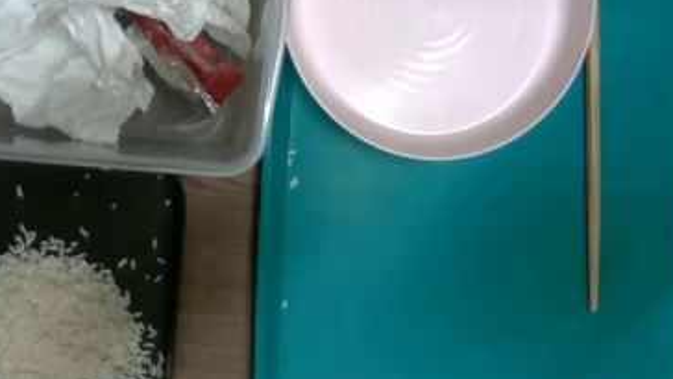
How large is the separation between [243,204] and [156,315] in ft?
0.288

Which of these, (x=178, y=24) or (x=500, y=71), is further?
(x=500, y=71)

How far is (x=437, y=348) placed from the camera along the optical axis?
0.399 m

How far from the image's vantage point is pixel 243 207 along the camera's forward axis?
1.217ft

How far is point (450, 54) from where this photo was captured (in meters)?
0.380

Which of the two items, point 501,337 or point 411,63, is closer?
point 411,63

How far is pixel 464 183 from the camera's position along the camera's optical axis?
1.285ft

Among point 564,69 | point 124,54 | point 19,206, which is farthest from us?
point 564,69

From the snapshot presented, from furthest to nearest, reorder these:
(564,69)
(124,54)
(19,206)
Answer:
(564,69) > (19,206) > (124,54)

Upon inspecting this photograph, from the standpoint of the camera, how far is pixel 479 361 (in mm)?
405

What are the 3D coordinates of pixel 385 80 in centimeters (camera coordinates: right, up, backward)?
(2.9, 6.6, -37.3)

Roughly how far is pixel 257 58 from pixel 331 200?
100 mm

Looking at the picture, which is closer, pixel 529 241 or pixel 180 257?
pixel 180 257

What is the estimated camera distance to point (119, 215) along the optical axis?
35.6cm

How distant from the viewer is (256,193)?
0.371m

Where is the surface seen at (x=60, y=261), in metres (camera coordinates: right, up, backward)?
(-0.170, -0.044, -0.352)

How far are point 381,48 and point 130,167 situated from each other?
0.172m

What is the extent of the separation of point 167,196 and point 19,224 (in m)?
0.091

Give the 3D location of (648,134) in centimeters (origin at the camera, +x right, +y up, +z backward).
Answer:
(20.0, 3.5, -40.8)

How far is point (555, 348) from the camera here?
41.2cm

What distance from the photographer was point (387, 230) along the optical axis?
386 millimetres

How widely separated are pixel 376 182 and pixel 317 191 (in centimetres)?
3.8

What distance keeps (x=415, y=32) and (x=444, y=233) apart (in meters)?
0.127
